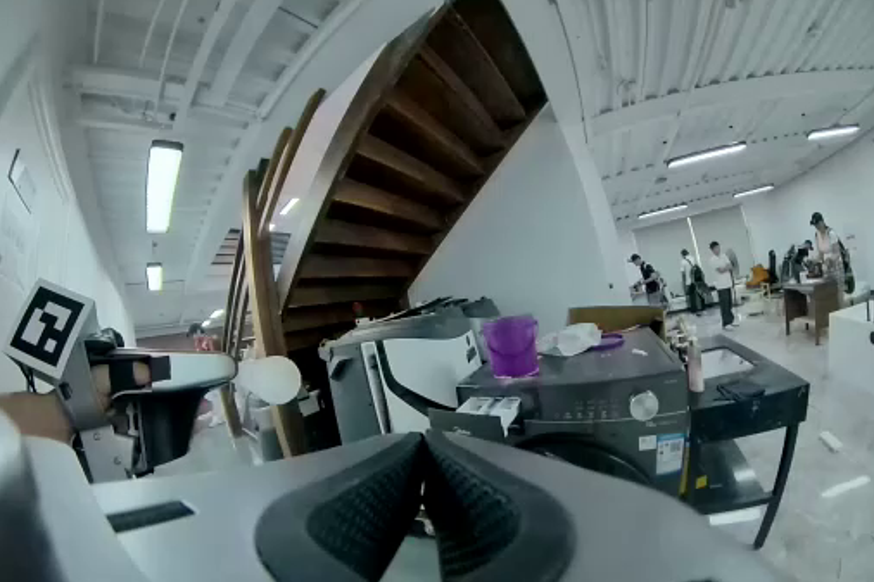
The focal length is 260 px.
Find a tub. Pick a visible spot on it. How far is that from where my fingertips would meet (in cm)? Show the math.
Where the fingertips would meet: pixel (414, 427), depth ≈ 10.7 cm
Tub: pixel (510, 346), depth ≈ 71.5 cm
Ahead = object depth - fingertip depth = 71.5 - 10.7 = 60.8 cm
Right of the fingertips ≈ 23.4 cm
Down from the fingertips ≈ 6.3 cm
Straight-line distance = sqrt(ahead^2 + right^2 + down^2) = sqrt(60.8^2 + 23.4^2 + 6.3^2) = 65.5 cm
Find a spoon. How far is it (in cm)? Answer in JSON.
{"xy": [270, 380], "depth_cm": 22.9}
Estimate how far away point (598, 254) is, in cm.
168.4
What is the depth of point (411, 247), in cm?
216.8
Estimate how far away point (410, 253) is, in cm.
218.3
